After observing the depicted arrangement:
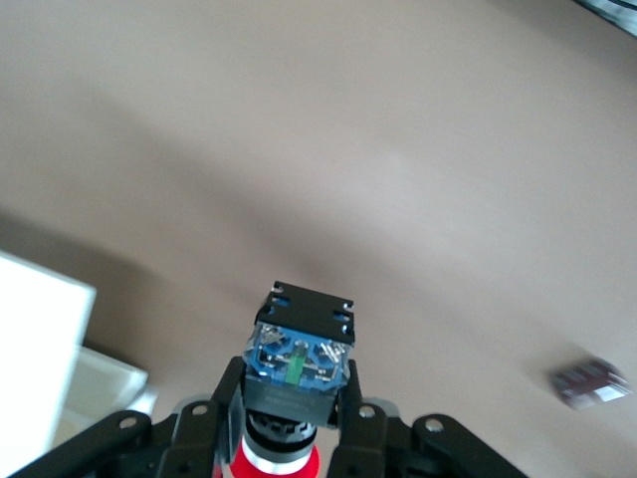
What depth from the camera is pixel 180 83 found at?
397mm

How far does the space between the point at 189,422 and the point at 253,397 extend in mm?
30

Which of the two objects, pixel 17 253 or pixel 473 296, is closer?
pixel 473 296

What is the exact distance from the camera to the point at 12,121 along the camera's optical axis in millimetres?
419

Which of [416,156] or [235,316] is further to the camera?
[235,316]

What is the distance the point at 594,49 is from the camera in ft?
1.161

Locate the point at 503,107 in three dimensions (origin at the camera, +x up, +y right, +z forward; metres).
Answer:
(0.128, 0.174, 0.366)

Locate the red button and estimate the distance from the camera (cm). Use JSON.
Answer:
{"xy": [296, 384], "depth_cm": 13.4}

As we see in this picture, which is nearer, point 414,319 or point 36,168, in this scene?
point 414,319

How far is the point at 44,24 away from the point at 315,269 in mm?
388

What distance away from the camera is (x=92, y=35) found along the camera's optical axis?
0.402 metres

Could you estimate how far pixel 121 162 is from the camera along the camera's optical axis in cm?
41.1

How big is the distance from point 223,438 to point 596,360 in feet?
1.283

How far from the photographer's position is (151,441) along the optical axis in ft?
0.361

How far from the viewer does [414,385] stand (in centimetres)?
39.8

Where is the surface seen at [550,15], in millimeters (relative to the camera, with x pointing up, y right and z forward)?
(210, 214, 356)

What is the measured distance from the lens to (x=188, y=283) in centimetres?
41.5

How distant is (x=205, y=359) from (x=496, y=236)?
1.084 feet
